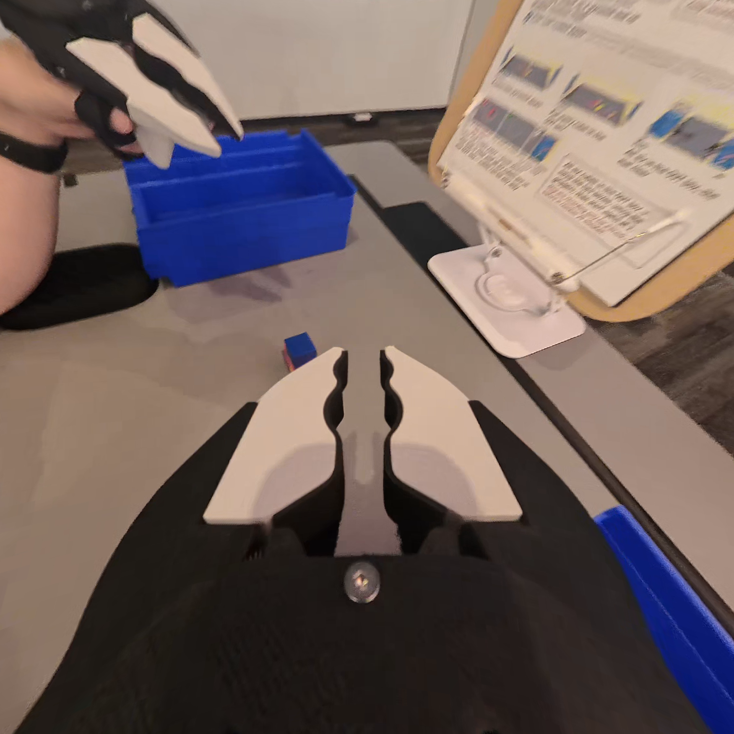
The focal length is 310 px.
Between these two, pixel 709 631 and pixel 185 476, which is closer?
pixel 185 476

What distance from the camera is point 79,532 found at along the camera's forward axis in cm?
26.8

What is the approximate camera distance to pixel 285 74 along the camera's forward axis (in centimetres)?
228.7

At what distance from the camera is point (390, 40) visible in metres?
2.412

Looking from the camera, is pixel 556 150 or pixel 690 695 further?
pixel 556 150

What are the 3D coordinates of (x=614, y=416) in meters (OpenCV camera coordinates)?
(0.309, 0.062, 0.384)

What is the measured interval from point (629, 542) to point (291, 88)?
3210mm

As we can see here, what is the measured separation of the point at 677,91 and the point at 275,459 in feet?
1.271

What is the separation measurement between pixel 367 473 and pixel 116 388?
0.969 feet

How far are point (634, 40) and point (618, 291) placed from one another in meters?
0.201

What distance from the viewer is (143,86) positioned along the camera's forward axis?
0.673 ft

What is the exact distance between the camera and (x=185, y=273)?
420 mm

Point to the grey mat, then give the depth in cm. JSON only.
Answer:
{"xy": [159, 397], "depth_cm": 34.3}

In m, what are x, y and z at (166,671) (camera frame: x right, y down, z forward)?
(-0.027, 0.041, 0.041)

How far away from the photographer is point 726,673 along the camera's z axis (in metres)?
0.187

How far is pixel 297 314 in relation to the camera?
1.411 feet

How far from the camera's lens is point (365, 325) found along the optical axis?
0.430m

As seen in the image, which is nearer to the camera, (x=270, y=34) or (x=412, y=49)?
(x=270, y=34)
